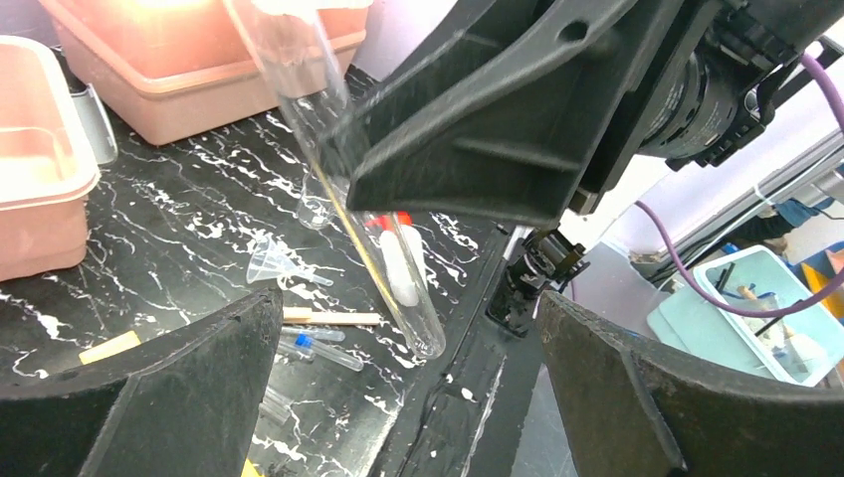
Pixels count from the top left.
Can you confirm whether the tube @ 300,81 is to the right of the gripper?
no
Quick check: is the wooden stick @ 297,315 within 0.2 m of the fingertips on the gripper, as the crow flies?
no
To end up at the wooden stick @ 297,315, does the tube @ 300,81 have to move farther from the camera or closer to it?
farther
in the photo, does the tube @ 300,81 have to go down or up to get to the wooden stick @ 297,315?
down
